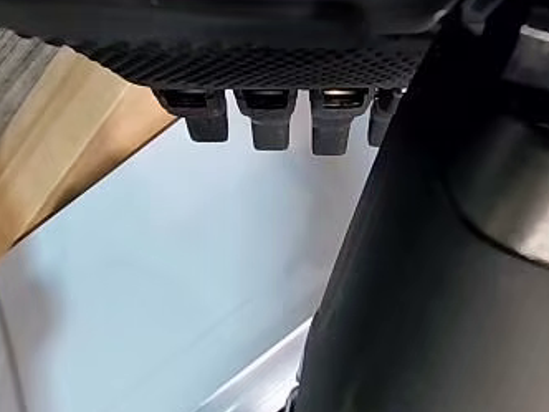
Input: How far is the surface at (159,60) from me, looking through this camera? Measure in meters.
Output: about 0.082 m
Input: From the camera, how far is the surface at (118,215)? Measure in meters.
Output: about 0.408 m
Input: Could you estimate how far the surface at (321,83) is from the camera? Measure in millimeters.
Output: about 93 mm
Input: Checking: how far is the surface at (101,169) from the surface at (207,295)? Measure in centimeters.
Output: about 21.5 cm
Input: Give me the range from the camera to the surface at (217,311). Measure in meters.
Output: about 0.297 m
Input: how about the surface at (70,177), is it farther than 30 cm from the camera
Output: yes
